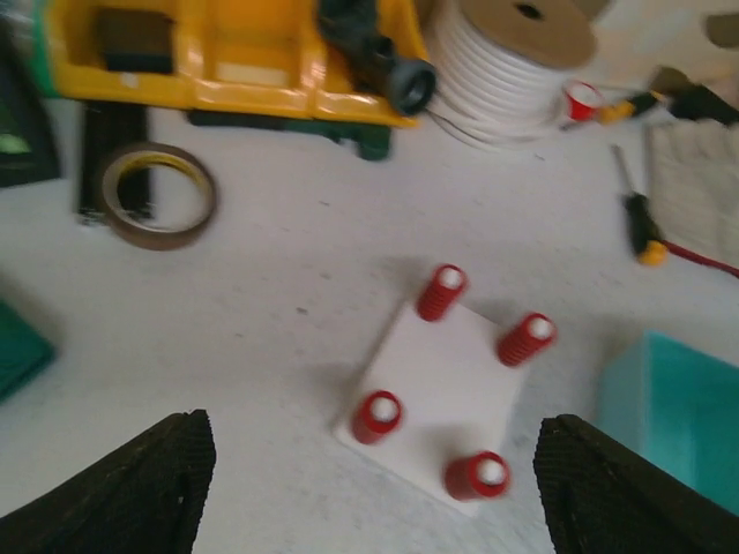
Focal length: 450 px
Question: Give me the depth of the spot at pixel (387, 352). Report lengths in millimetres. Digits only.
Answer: 379

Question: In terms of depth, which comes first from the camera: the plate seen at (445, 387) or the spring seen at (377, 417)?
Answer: spring

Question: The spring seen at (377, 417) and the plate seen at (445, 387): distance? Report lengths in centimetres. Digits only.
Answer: 9.8

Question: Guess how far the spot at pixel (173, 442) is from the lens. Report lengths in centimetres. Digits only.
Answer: 7.9

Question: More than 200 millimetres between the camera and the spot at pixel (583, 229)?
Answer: yes

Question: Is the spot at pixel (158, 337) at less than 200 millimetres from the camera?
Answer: no

